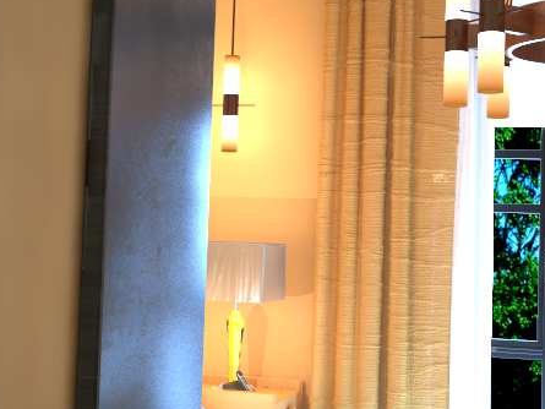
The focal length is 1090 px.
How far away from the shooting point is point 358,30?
584cm

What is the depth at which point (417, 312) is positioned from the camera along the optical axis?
575 centimetres

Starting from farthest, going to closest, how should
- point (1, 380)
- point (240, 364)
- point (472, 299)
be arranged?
point (240, 364), point (472, 299), point (1, 380)

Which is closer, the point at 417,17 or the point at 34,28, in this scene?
the point at 34,28

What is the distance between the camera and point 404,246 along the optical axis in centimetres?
572

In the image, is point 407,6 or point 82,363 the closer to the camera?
point 82,363

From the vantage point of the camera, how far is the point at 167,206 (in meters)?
2.10

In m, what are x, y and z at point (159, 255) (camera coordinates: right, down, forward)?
(-0.22, 0.10, 2.06)

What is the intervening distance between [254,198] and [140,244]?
4185mm

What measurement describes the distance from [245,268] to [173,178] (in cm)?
331

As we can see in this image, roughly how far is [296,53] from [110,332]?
4.44 metres

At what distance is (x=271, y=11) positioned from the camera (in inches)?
243

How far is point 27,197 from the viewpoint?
1.61 metres

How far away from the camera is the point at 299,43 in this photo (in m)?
6.12

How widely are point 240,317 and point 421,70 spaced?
1623 mm

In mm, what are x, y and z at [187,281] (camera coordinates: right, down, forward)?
(-175, 158, 2236)

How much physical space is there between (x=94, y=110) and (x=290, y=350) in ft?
14.3

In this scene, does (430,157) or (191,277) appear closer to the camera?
(191,277)

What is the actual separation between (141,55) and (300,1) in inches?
169

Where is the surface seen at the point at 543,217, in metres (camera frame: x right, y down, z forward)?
(1.48, 0.07, 6.01)

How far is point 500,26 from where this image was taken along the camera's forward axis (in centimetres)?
363

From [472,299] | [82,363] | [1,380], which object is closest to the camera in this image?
[1,380]

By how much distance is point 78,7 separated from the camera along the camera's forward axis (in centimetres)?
177
